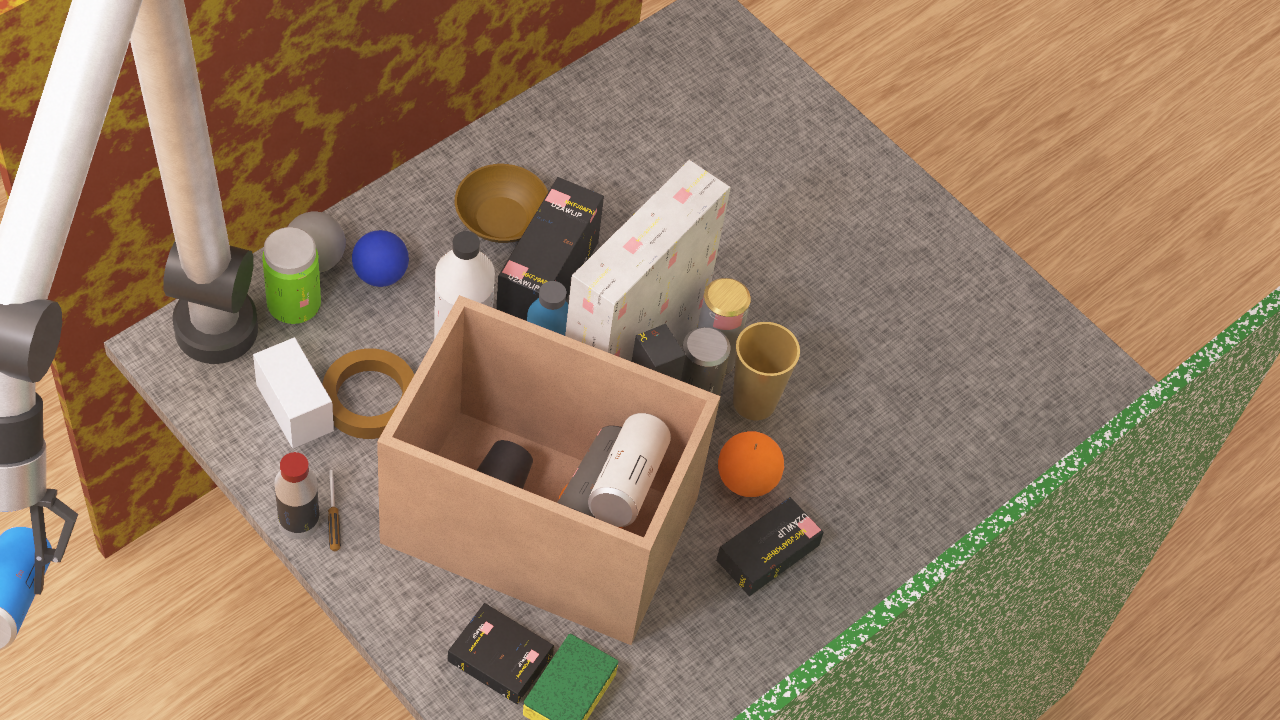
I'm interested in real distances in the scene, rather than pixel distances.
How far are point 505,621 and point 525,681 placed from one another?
0.073m

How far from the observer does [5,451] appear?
189.6 cm

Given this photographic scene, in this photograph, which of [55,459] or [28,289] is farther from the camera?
[55,459]

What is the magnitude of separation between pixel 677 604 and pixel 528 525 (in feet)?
0.797

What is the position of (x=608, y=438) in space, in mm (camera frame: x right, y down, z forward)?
(-34, 85, 2338)

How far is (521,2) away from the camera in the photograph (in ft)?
9.399

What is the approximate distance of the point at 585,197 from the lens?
2.549m

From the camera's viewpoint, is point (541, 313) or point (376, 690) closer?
point (541, 313)

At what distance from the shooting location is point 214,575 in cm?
315.1

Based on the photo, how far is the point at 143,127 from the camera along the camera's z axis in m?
2.494

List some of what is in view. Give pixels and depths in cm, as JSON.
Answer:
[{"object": "box", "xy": [651, 266], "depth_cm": 229.3}]

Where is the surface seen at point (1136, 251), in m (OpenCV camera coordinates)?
(0.831, -0.182, 3.625)

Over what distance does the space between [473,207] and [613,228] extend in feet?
0.566

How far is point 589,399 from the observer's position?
2353mm

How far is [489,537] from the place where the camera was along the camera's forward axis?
227.5cm

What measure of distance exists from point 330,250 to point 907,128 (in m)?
1.477

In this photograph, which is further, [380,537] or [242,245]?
[242,245]

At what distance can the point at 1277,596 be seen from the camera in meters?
3.290
